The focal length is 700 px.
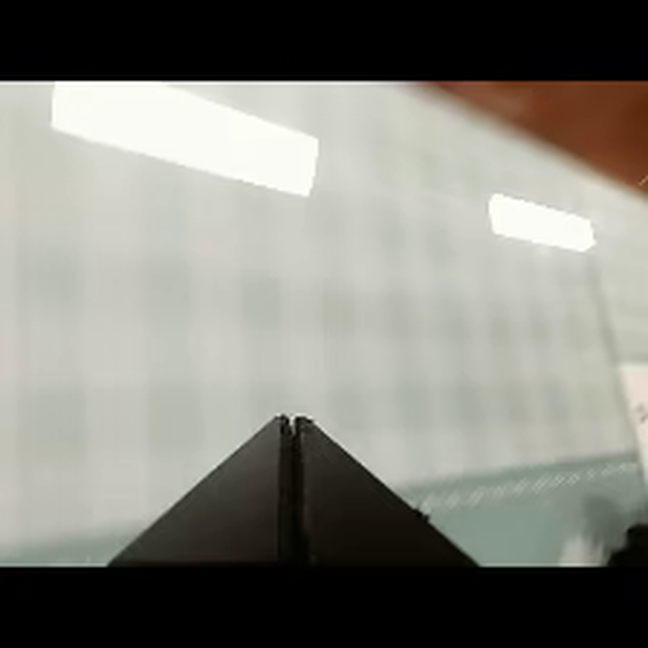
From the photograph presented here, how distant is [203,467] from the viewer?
42.2cm

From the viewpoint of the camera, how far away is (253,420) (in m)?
0.455

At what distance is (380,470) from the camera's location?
1.648 feet
